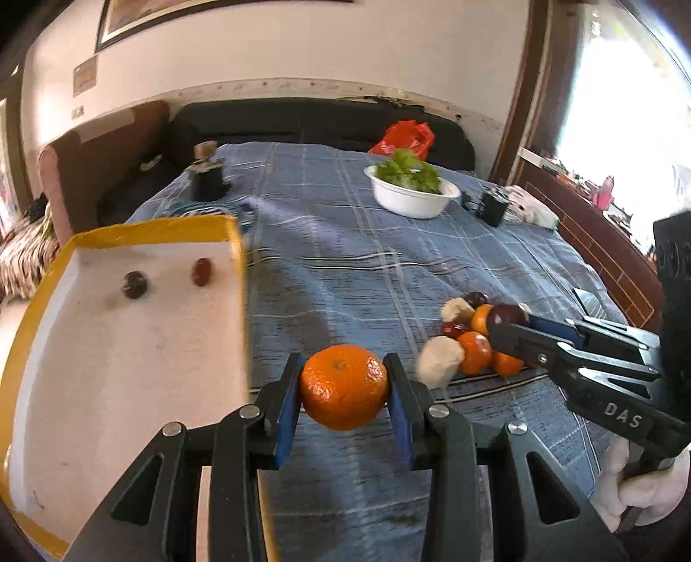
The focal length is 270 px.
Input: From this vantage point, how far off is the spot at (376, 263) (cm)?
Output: 29.1 centimetres
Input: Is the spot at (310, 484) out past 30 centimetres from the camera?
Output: no
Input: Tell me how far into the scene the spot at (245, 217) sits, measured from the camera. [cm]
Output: 32.9 centimetres
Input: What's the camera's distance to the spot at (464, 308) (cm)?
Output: 23.0 centimetres
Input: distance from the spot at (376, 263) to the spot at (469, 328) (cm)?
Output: 12.2 centimetres
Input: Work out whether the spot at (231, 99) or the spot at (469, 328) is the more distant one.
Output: the spot at (231, 99)
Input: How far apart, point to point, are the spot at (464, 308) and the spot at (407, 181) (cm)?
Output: 23.0 centimetres
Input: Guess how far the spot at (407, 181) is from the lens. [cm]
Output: 37.0 centimetres
